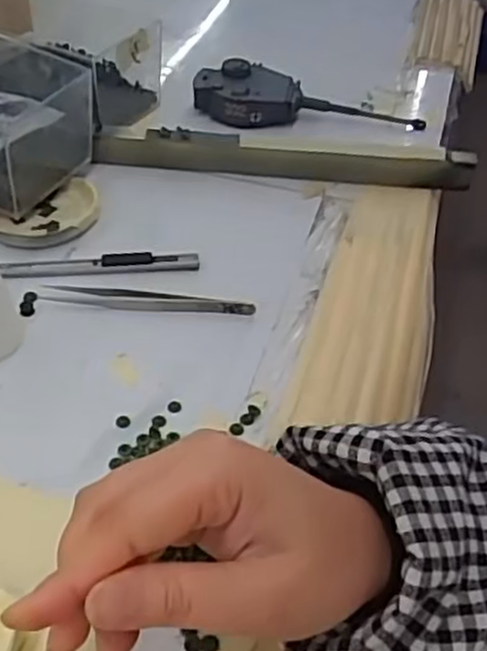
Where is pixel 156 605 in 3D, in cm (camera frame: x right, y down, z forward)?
(-2.7, 8.7, 22.9)

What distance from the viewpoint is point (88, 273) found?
1.497ft

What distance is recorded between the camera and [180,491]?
0.789 ft

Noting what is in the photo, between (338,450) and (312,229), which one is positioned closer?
(338,450)

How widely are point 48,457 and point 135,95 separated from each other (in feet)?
1.208

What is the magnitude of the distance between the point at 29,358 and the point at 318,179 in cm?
25.6

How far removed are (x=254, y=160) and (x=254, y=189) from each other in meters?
0.021

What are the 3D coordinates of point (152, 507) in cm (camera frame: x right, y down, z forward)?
(-3.0, 5.8, 23.6)

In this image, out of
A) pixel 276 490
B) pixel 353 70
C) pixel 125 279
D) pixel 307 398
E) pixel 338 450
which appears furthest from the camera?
pixel 353 70

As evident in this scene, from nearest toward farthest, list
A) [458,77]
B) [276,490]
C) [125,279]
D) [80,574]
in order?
[80,574] → [276,490] → [125,279] → [458,77]

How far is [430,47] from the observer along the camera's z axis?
71.7 cm

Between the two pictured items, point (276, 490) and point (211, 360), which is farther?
point (211, 360)

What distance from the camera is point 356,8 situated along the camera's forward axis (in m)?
1.040

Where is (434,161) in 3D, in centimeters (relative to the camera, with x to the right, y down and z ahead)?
(13.5, -11.6, 52.9)

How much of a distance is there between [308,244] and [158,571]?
299 mm

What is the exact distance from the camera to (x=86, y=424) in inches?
14.82

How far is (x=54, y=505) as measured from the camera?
33.9cm

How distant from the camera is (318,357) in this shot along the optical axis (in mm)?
413

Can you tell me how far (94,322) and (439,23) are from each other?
52.5 cm

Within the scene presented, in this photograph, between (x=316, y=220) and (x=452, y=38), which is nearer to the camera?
(x=316, y=220)

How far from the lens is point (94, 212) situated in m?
0.490

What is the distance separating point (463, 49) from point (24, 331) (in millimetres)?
528

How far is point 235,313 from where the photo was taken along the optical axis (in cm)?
44.0
